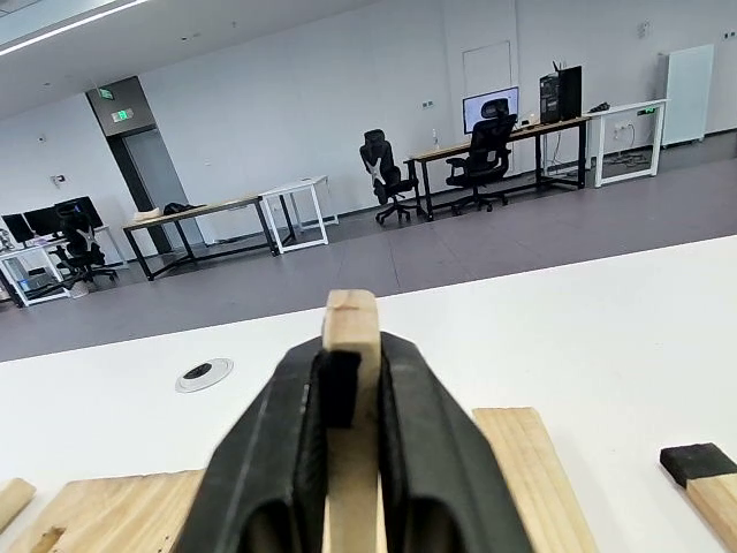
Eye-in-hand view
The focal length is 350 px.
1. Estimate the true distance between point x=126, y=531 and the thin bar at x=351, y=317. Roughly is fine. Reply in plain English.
The thin bar at x=351, y=317 lies at a distance from point x=126, y=531 of about 19 cm.
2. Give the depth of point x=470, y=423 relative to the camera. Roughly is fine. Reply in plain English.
The photo places point x=470, y=423 at a depth of 6 cm.
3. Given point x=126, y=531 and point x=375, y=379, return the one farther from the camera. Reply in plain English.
Depth comparison of point x=126, y=531 and point x=375, y=379: the farther is point x=126, y=531.
